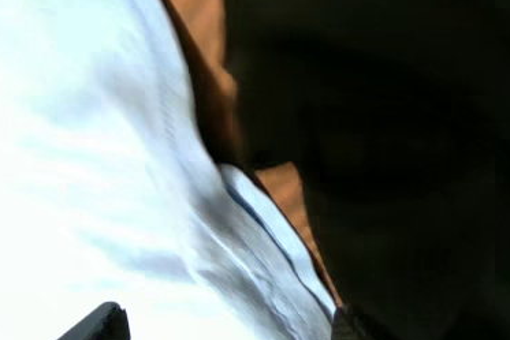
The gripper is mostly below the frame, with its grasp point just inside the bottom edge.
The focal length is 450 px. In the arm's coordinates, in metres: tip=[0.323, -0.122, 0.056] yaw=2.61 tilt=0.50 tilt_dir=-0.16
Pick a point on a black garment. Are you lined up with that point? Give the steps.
Black garment: at (453, 126)
Where the gripper would land: (315, 183)
Offset right in the picture ≈ 0.031 m
Offset up in the picture ≈ 0.028 m
Picture right, in the arm's axes = (cos(yaw), sin(yaw)) = (cos(2.61), sin(2.61)) = (-0.862, 0.507)
Picture up, in the arm's axes = (-sin(yaw), cos(yaw)) = (-0.507, -0.862)
Move = offset right × picture right + offset up × picture up = 0.031 × (-0.862, 0.507) + 0.028 × (-0.507, -0.862) = (-0.041, -0.008) m
New position = tip + move = (0.323, -0.122) + (-0.041, -0.008) = (0.282, -0.130) m
Distance to move = √((-0.041)² + (-0.008)²) = 0.042 m
Lined up (within 0.02 m)? 0.042 ≥ 0.02, so no
